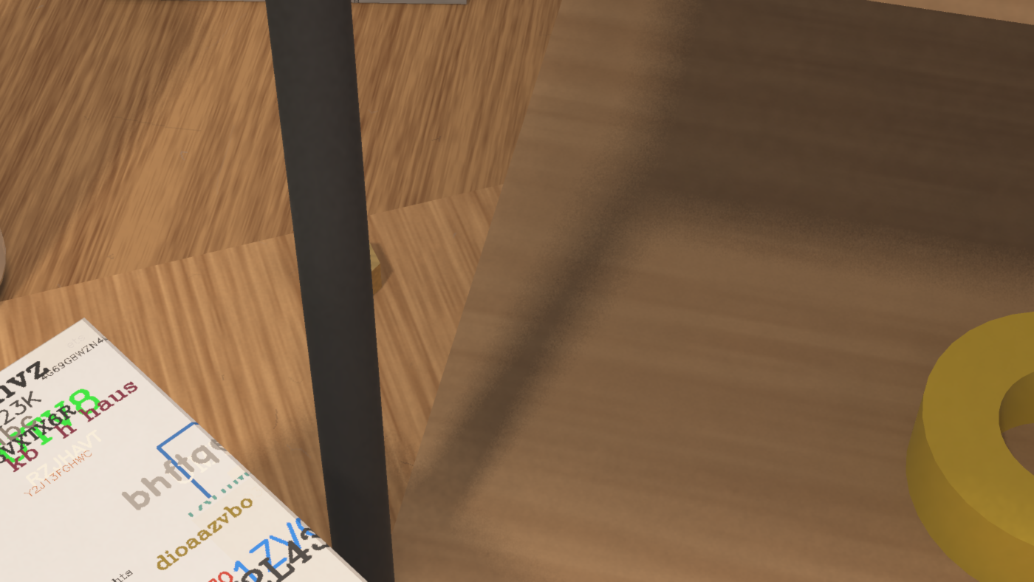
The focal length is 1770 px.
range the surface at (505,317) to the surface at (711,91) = 4 inches
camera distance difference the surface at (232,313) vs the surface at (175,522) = 6 inches
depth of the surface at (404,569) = 14 inches
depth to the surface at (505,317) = 16 inches
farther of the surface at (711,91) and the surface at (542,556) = the surface at (711,91)
